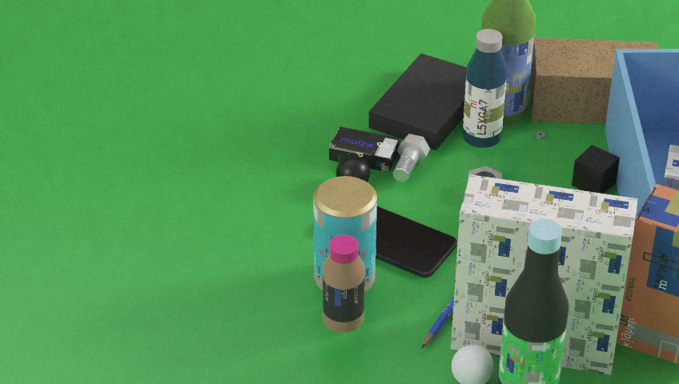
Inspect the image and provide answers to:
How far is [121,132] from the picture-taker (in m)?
1.959

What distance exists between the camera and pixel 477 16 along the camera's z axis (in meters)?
2.155

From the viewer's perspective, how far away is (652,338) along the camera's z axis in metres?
1.655

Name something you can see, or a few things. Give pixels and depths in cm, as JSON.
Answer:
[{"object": "ball", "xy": [354, 168], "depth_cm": 184.9}, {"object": "bottle", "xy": [484, 91], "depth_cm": 188.4}]

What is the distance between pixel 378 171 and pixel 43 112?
1.397ft

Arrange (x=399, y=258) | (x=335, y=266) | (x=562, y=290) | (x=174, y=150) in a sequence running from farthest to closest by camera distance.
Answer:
(x=174, y=150) > (x=399, y=258) > (x=335, y=266) > (x=562, y=290)

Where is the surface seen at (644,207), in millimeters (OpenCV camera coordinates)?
(300, 15, 1586)

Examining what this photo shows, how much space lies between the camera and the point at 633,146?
1779 mm

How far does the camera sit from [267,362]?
5.451 ft

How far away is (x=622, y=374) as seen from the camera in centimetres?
165.0

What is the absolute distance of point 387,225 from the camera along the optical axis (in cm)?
181.5

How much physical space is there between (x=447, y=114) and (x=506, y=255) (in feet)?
1.304

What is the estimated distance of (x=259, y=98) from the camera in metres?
2.013

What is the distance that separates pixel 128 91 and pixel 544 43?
520 millimetres

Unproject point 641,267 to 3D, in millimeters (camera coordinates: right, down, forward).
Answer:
(301, 75, 1607)

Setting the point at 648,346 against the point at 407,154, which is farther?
the point at 407,154

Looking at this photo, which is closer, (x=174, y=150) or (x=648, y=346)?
(x=648, y=346)

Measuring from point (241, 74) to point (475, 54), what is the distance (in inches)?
13.15
